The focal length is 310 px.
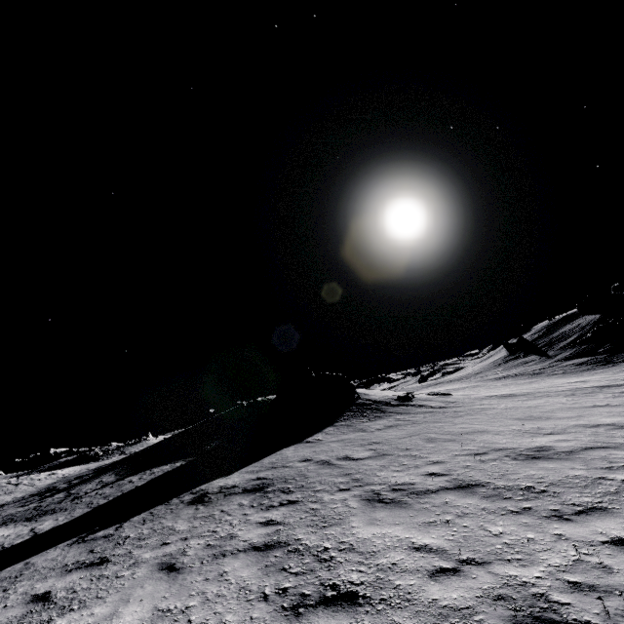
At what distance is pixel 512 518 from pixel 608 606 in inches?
82.2

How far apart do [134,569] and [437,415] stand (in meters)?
15.0

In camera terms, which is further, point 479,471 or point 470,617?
point 479,471

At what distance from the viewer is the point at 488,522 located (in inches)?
196

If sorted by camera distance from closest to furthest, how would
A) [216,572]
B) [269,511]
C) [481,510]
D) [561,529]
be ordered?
[561,529] < [216,572] < [481,510] < [269,511]

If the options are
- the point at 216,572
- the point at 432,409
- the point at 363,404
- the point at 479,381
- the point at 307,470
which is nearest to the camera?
the point at 216,572

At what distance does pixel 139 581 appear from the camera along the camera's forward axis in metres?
5.24

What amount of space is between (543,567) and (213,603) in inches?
165

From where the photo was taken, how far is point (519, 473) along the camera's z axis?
6.83m

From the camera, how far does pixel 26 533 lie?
34.9 feet

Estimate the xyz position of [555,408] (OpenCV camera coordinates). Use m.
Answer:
(11.12, 4.39, 14.26)

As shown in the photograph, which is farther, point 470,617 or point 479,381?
point 479,381

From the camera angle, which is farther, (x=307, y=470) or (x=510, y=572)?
(x=307, y=470)

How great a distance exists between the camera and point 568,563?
3.70m

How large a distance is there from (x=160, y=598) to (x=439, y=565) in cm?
403

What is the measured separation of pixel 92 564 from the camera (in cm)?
658

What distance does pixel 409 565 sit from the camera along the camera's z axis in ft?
13.6

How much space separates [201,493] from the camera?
10.2m

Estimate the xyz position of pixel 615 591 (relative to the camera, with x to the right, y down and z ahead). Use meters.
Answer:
(3.07, 2.83, 3.16)

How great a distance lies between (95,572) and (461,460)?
28.5ft

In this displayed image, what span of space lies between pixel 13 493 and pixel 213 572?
3664 cm

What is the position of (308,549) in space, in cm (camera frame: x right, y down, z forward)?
(-6, 391, 513)

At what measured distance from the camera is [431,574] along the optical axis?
153 inches
